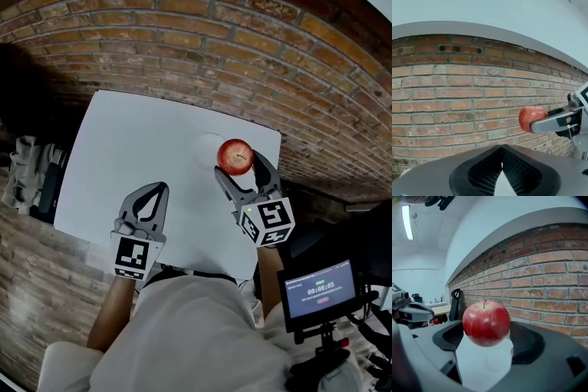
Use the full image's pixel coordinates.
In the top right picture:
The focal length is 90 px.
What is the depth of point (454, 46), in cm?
38.9
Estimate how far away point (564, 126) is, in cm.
15.6
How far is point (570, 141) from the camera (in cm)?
82.8
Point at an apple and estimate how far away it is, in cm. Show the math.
Position in the image: (531, 119)
Endpoints: (521, 127), (539, 107)
Span in pixels = √((539 - 521)² + (127 - 107)²) = 27 px
True span ≈ 6.6 cm
Depth = focal length × true span / span in pixels = 90 × 6.6 / 27 = 22.0 cm
